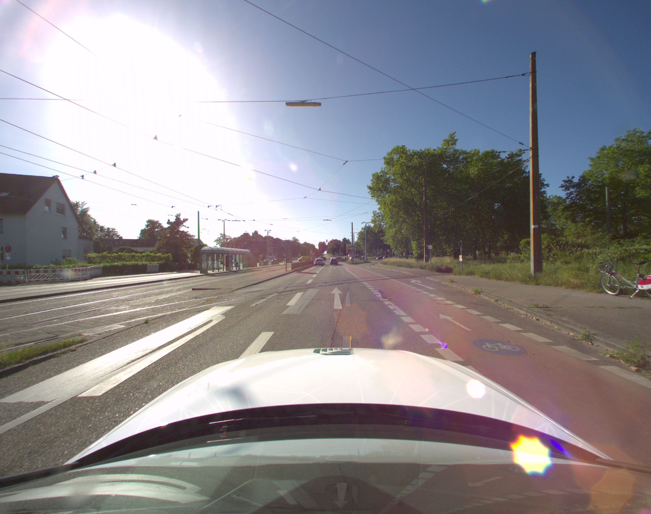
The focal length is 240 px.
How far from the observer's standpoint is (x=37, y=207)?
25794 millimetres

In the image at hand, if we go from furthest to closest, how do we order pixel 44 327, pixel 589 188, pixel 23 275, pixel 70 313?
pixel 589 188 → pixel 23 275 → pixel 70 313 → pixel 44 327

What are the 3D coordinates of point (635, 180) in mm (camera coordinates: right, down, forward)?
(41420, -10007, 32990)

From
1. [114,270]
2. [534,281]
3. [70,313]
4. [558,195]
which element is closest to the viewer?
[70,313]

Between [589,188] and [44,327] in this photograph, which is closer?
[44,327]

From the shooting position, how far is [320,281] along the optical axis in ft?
50.0

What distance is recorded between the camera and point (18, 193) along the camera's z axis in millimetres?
25679

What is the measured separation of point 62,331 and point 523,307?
1105 cm

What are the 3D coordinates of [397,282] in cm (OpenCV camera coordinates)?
(386, 153, 1393)

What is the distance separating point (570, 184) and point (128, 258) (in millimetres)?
67374

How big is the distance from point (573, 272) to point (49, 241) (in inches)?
1761

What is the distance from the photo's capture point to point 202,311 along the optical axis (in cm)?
728

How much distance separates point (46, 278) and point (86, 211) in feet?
126

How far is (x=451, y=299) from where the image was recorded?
8544 mm

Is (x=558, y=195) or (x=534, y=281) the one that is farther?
(x=558, y=195)

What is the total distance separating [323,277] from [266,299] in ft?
32.2

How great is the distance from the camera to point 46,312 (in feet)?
24.2

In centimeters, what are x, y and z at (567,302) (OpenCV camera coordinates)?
(668, 129, 684)

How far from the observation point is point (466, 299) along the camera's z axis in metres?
8.46

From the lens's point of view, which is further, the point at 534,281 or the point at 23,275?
the point at 23,275

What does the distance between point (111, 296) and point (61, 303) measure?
4.83 ft

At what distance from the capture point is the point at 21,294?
11.5 meters

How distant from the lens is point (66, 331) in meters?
5.30
